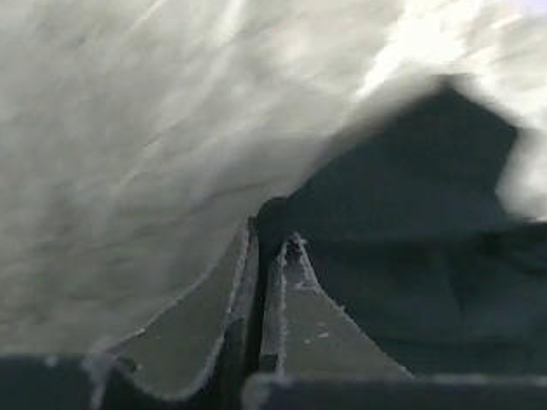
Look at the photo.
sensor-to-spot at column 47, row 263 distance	19.2cm.
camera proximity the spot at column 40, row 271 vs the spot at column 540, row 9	The spot at column 40, row 271.
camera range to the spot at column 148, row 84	20.2cm.
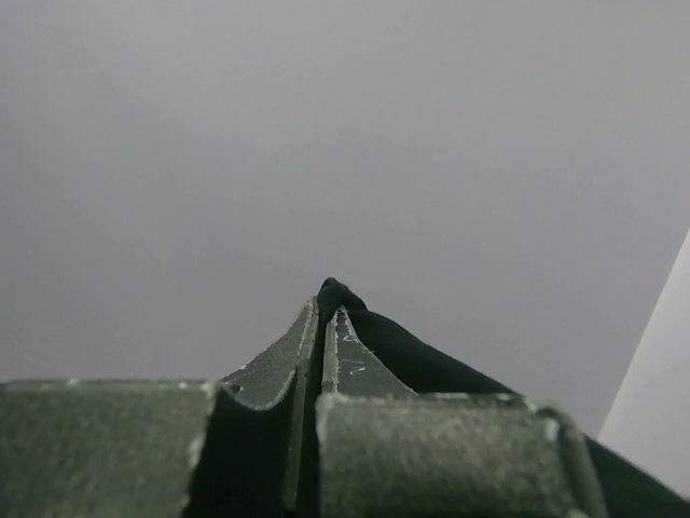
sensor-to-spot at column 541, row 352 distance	79.4cm.
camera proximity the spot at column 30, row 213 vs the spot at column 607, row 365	The spot at column 30, row 213.
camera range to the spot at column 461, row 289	68.8cm.
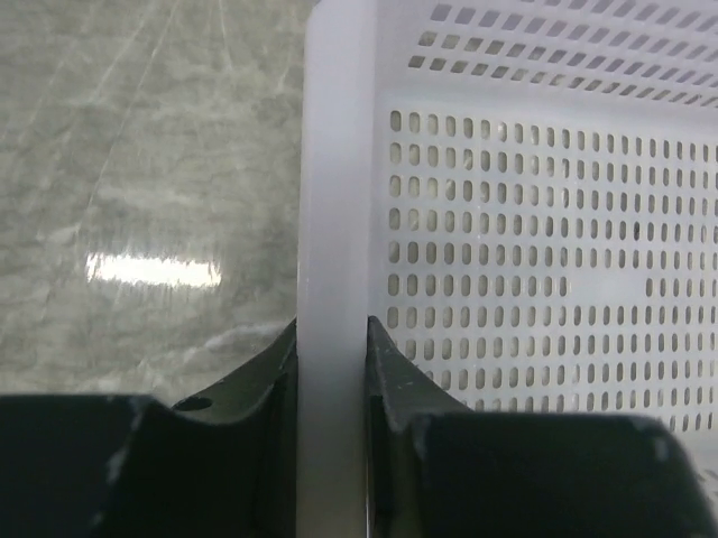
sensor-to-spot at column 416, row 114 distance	20.8cm.
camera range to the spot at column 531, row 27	17.1cm.
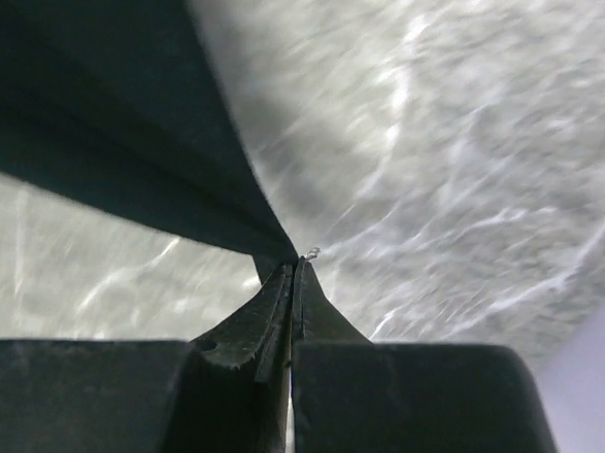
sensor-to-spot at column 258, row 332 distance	8.4cm.
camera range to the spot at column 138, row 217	20.6cm.
